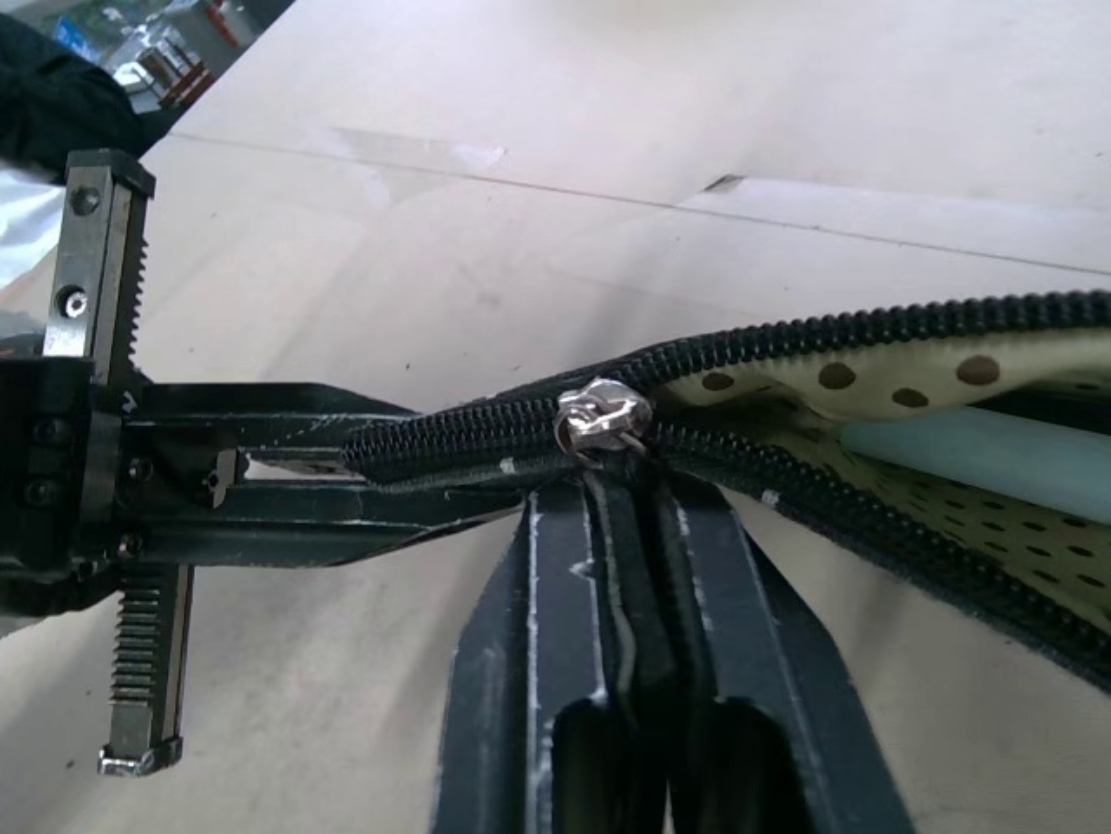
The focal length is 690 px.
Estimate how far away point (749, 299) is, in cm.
21.5
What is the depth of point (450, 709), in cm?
5.9
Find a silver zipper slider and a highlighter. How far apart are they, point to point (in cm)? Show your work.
Silver zipper slider: pixel (603, 417), depth ≈ 8.6 cm
Highlighter: pixel (972, 454), depth ≈ 7.9 cm
Difference across the image ≈ 4.3 cm
Depth difference = 8.6 − 7.9 = 0.7 cm
Total distance = √(difference across the image² + depth difference²) = √(4.3² + 0.7²) = 4.4 cm
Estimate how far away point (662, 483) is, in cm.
8.1
